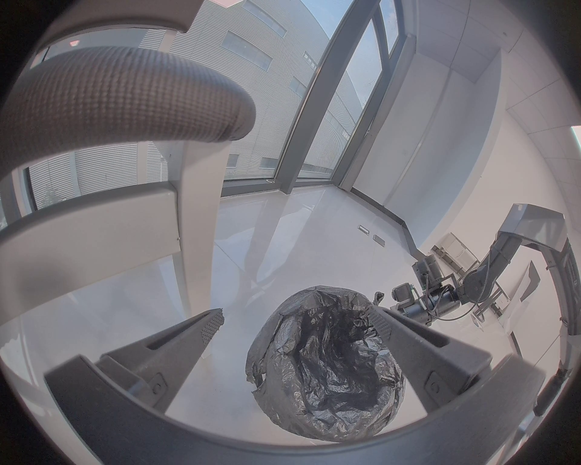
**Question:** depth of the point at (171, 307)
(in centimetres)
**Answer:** 33

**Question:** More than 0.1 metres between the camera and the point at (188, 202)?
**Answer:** no

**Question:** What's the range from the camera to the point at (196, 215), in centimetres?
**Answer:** 9

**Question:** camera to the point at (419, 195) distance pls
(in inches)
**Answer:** 72

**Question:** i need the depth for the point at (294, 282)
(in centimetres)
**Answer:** 58

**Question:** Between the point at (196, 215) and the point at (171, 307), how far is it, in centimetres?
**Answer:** 41

